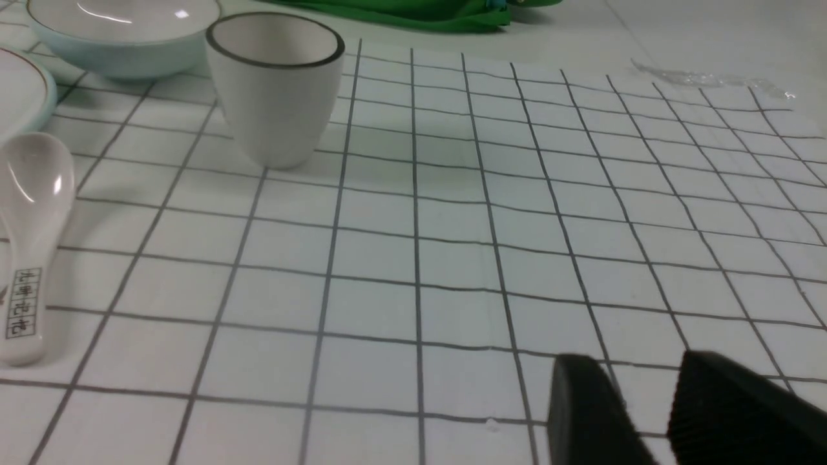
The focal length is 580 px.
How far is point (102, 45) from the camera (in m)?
0.368
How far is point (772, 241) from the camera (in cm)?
39.6
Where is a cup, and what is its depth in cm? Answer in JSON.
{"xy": [274, 50], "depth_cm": 36.8}
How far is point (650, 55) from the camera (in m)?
0.634
